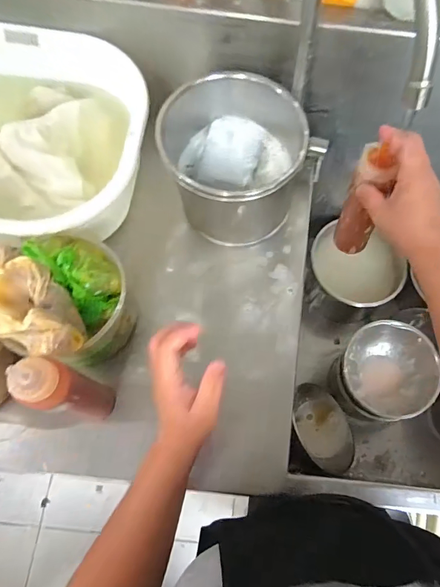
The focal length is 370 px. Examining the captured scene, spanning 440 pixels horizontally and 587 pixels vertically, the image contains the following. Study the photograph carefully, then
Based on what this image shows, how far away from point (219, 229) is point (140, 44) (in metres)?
0.346

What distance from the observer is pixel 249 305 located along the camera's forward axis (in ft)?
1.674

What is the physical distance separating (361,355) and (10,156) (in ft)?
2.023

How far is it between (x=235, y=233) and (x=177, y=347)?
26.5cm

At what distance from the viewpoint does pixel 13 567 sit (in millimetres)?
1083

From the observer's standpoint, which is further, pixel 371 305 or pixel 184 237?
pixel 371 305

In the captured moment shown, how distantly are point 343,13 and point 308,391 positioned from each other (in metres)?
0.578

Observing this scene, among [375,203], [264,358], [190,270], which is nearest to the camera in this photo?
[375,203]

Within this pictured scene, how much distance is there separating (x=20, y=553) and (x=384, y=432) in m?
1.126

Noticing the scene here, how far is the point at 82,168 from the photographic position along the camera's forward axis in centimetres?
54.9

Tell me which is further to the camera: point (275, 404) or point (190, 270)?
point (190, 270)

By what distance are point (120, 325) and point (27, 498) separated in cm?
102.0

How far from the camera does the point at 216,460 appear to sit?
0.430 metres

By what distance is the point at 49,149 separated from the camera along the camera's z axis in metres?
0.560

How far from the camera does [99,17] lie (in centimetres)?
65.6

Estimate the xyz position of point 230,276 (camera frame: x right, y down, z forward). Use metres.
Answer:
(0.021, -0.017, 0.532)

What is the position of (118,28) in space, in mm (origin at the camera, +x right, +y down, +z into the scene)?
(-145, -394, 667)

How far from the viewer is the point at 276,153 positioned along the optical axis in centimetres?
54.9

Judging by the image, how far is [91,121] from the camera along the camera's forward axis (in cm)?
58.6

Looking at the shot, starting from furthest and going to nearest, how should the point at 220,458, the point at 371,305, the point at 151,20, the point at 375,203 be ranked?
the point at 371,305 > the point at 151,20 > the point at 220,458 > the point at 375,203

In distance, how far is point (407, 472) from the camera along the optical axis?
0.659m

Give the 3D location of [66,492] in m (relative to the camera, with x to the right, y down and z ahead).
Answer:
(-0.478, 0.643, 1.173)

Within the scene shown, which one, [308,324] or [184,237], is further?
[308,324]
